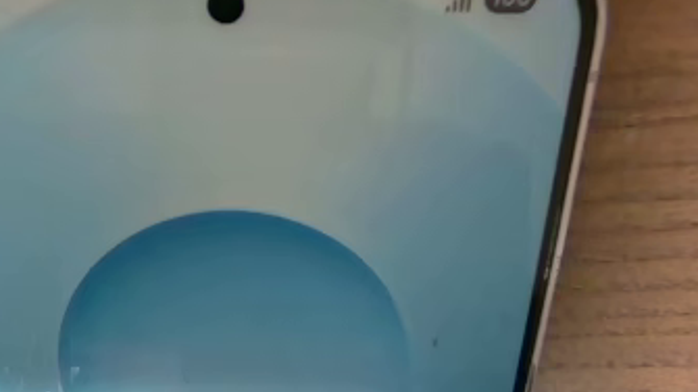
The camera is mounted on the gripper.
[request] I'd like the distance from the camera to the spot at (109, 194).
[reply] 6.9 centimeters
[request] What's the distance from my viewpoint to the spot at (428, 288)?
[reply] 7.8 centimeters
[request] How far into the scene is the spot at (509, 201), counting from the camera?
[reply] 7.6 centimeters
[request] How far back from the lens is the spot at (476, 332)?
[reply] 8.1 centimeters
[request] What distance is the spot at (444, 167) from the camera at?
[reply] 7.3 centimeters
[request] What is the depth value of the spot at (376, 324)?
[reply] 7.9 centimeters
